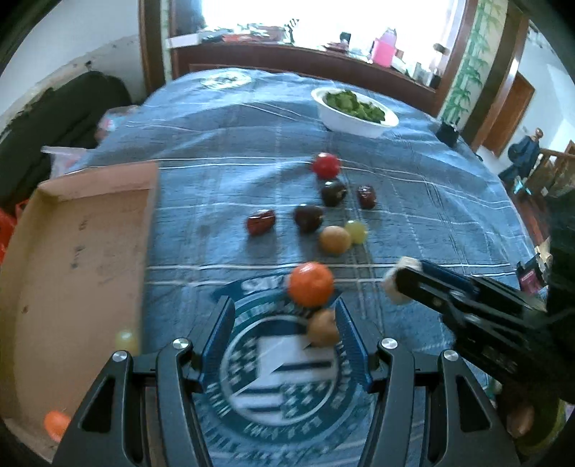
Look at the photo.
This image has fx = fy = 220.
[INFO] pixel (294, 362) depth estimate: 146 mm
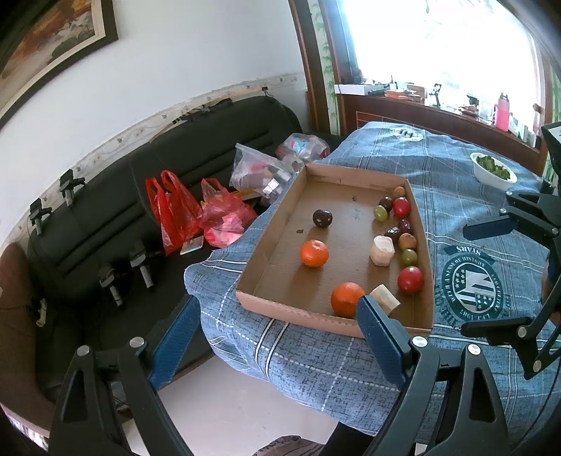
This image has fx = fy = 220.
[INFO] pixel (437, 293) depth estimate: 212 mm
